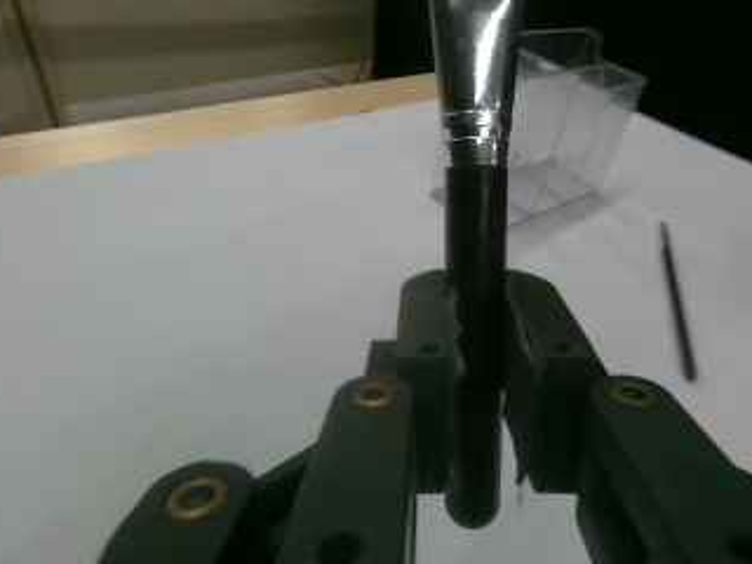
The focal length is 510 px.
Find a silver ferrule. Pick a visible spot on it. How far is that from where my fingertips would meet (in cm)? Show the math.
Where the fingertips would meet: pixel (472, 312), depth ≈ 11.2 cm
Silver ferrule: pixel (475, 24), depth ≈ 8.3 cm
Forward = object depth - fingertip depth = 8.3 - 11.2 = -2.9 cm
Right of the fingertips ≈ -0.2 cm
Down from the fingertips ≈ -4.9 cm
Straight-line distance = √(forward² + right² + down²) = √((-2.9)² + (-0.2)² + (-4.9)²) = 5.7 cm
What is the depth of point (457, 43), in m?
0.082
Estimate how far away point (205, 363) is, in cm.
20.9
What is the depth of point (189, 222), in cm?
27.7
